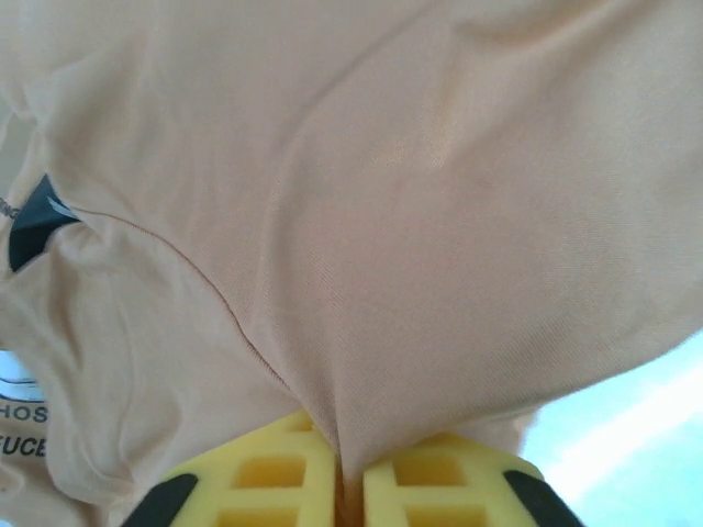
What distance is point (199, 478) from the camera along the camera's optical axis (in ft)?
0.206

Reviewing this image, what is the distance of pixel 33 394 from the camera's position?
0.617 ft

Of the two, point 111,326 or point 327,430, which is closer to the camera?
point 327,430

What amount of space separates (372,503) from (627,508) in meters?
0.124

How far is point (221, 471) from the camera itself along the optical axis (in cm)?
6.5

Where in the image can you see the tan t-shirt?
(419,198)

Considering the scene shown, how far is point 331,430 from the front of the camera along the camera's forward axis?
0.074 meters

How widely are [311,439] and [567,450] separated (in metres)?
0.104

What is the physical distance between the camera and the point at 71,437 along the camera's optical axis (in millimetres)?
166

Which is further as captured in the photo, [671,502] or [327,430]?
[671,502]

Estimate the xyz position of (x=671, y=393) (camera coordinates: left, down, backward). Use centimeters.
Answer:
(-9.7, 3.8, -12.7)

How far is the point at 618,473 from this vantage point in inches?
5.27

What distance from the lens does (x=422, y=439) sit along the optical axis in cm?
7.3

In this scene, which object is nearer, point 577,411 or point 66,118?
point 577,411

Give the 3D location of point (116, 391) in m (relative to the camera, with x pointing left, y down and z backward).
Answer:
(0.085, 0.047, -0.159)

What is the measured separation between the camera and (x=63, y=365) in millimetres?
169

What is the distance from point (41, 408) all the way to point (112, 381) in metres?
0.060
